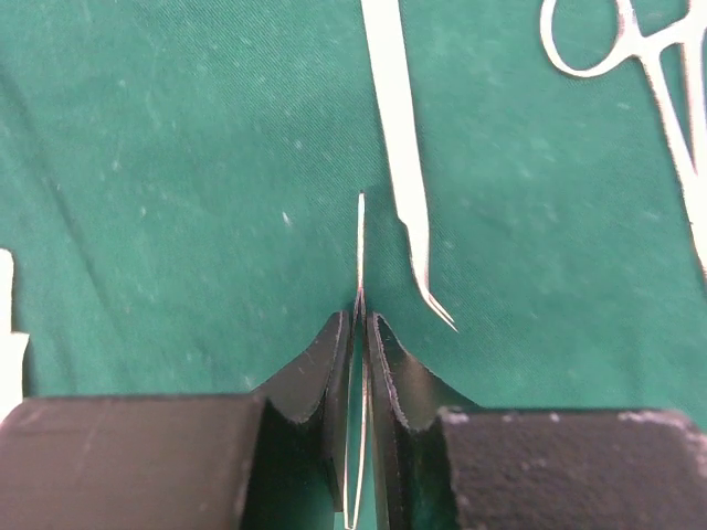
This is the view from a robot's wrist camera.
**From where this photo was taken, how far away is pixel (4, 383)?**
16.4 cm

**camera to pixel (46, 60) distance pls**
13.5 cm

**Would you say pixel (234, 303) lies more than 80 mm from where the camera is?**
yes

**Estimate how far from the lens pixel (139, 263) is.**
15.3 cm

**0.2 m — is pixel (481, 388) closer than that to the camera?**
yes

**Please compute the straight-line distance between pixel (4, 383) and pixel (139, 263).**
7.5 cm

